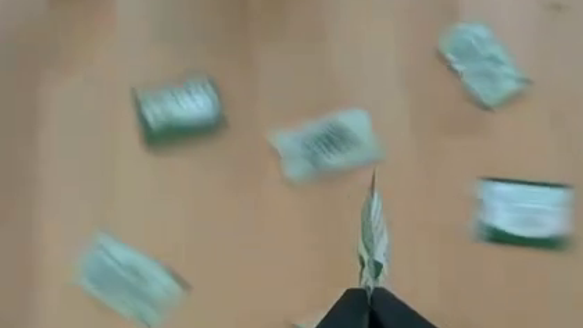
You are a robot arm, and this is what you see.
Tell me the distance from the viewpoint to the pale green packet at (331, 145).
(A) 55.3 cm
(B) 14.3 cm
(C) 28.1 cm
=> C
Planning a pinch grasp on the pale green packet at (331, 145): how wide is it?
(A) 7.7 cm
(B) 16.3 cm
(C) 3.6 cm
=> C
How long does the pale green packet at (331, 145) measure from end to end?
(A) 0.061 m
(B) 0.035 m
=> A
